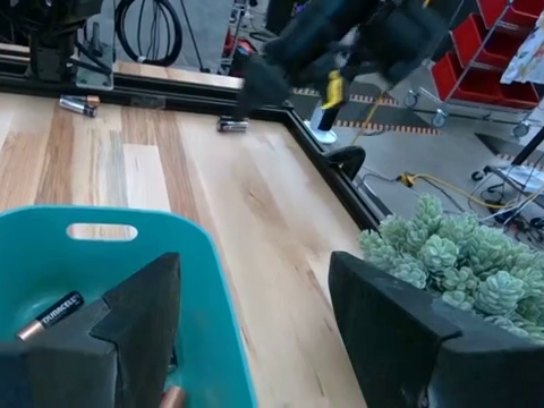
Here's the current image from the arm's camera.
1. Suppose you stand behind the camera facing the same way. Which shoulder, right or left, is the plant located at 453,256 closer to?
right
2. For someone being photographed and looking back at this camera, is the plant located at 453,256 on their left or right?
left
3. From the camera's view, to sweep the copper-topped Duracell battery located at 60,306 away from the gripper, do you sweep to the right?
no
